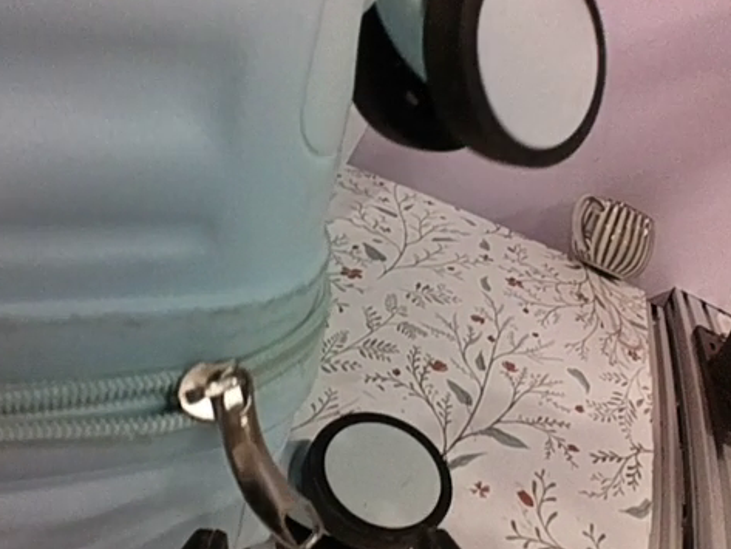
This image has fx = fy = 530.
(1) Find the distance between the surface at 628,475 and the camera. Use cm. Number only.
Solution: 27.7
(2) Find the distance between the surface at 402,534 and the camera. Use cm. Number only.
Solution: 16.2
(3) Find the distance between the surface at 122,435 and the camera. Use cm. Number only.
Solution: 8.7
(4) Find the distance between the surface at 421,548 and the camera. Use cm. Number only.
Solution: 8.9
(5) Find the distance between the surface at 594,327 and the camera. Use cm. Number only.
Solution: 44.1
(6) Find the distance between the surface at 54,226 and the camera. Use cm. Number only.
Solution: 7.2
